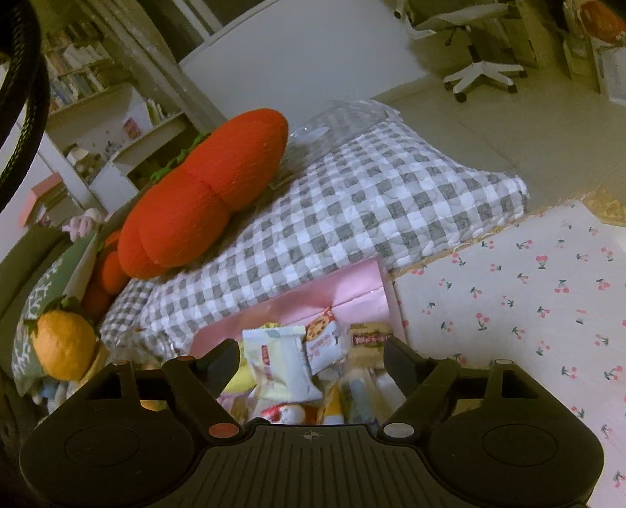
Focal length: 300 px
Prompt: So how far away from us is point 509,101 in this picture?
[A] 13.3 cm [B] 55.8 cm [C] 114.5 cm [D] 27.2 cm
Response: C

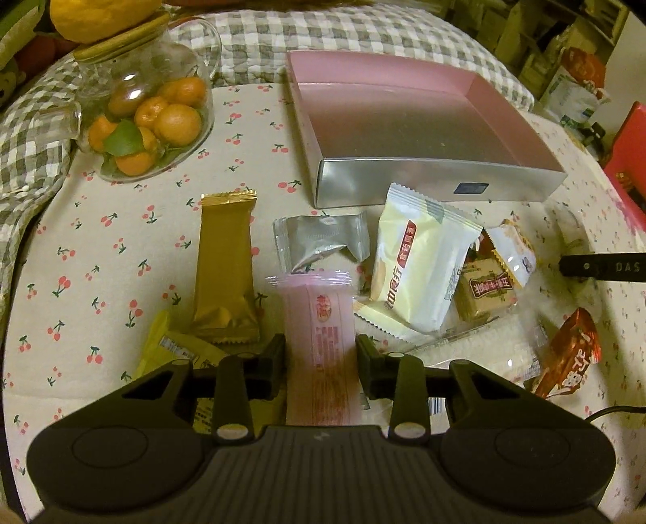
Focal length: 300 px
Prompt: So how far away from us is point 507,237 in this picture?
[A] 39.9 cm [B] 18.5 cm [C] 4.0 cm [D] 8.6 cm
Response: B

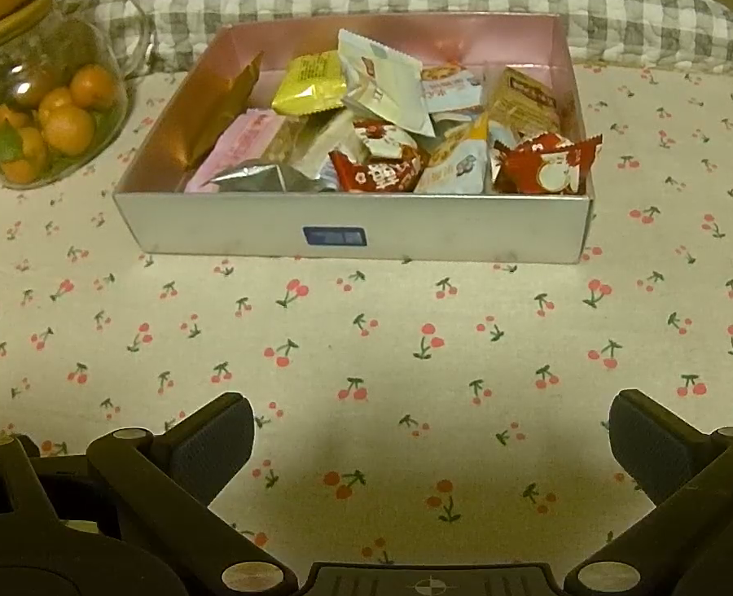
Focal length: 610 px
Prompt: So how far away from us is point 419,145 in this picture?
[A] 34.3 cm [B] 122.4 cm [C] 18.1 cm [D] 64.8 cm
Response: A

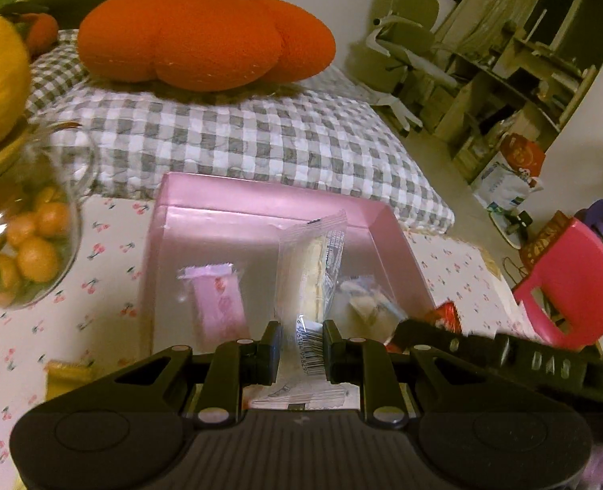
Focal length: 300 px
Prompt: So how far away from us is point 380,50 in this picture?
[A] 48.5 cm [B] 84.1 cm [C] 28.0 cm [D] 145.6 cm
Response: D

